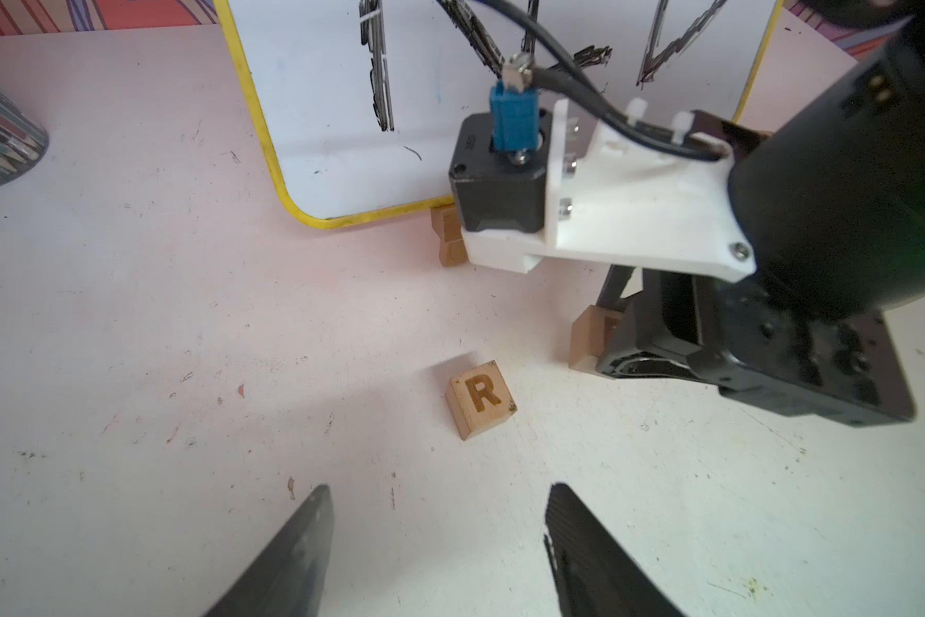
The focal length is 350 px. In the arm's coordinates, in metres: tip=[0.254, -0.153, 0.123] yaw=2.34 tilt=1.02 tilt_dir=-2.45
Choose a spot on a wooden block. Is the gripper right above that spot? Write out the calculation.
Wooden block: pixel (482, 404)
Where the gripper would land: (417, 519)
Error right in the image: about 0.032 m
Error up in the image: about 0.050 m
Image right, in the arm's axes = (cos(yaw), sin(yaw)) = (cos(2.34), sin(2.34)) = (-0.696, 0.718)
Image up, in the arm's axes = (-sin(yaw), cos(yaw)) = (-0.718, -0.696)
Move = error right * image right + error up * image up = 0.032 * (-0.696, 0.718) + 0.050 * (-0.718, -0.696) = (-0.058, -0.012) m
New position = tip + move = (0.254, -0.153) + (-0.058, -0.012) = (0.196, -0.165) m
Distance to move = sqrt((-0.058)^2 + (-0.012)^2) = 0.059 m
Lined up (within 0.02 m)? 0.059 >= 0.02, so no
